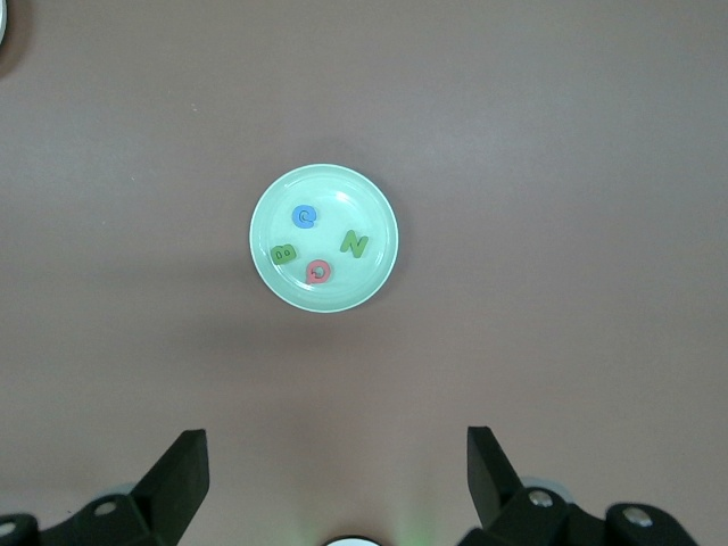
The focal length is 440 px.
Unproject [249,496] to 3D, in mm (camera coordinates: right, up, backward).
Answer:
(-184, -350, -689)

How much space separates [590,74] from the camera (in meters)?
0.564

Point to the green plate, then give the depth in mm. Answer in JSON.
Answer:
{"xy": [341, 188], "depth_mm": 594}

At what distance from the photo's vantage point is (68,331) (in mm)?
648

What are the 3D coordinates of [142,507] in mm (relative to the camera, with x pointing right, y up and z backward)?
(-57, -59, -110)

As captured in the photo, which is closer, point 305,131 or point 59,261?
point 305,131

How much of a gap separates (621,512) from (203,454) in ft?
0.402

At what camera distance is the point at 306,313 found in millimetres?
632

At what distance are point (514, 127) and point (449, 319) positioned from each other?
0.273 meters

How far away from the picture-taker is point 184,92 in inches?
22.91

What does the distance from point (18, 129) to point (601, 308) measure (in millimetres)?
845

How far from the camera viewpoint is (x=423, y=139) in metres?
0.585

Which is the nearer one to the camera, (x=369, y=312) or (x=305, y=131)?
(x=305, y=131)

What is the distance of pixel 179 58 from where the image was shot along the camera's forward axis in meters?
0.574

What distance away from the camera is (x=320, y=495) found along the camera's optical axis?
2.247 feet

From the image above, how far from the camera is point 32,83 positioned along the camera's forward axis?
586 mm

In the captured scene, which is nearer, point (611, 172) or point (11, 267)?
point (611, 172)

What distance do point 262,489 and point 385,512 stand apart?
0.644ft
